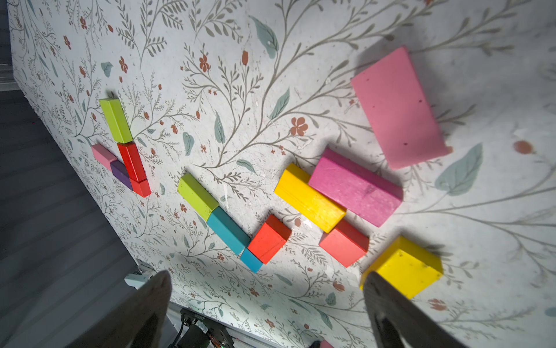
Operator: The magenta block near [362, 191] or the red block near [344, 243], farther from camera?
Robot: The farther one is the red block.
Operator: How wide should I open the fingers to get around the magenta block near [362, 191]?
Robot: 0.031m, roughly.
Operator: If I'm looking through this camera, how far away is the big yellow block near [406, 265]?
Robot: Roughly 0.145m.
